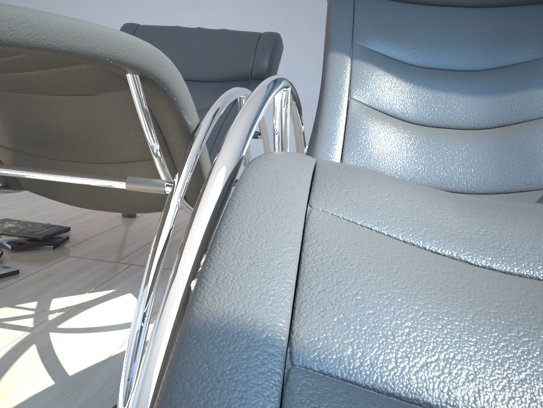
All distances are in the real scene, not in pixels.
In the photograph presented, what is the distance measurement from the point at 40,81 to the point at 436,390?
0.95 m

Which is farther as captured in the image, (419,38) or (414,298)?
(419,38)

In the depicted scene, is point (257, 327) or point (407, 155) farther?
point (407, 155)

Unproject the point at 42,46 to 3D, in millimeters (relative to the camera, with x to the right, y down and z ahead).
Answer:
(-301, -207, 690)

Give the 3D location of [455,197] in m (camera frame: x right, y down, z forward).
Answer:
(0.21, -0.01, 0.59)

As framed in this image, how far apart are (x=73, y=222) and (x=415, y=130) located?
1.79m

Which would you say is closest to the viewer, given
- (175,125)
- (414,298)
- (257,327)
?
(257,327)

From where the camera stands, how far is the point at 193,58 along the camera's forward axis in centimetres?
228

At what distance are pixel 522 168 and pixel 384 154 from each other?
33 cm

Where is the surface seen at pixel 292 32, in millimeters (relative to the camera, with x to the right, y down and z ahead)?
(162, -1302, 3965)

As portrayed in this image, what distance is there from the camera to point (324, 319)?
355mm

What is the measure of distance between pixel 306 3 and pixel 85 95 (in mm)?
3128

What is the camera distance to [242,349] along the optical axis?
32 centimetres

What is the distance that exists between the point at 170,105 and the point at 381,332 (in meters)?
0.90

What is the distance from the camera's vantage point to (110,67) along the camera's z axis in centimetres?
90

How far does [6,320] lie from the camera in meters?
1.39

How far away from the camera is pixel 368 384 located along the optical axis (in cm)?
32

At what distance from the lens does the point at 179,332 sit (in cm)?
35

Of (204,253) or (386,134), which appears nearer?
(204,253)

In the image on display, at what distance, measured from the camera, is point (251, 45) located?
225 centimetres

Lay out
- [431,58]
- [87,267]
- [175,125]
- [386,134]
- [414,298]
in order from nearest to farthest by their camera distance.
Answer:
[414,298] < [175,125] < [386,134] < [431,58] < [87,267]

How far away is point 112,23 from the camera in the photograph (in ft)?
13.7

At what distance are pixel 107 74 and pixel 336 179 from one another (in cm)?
65
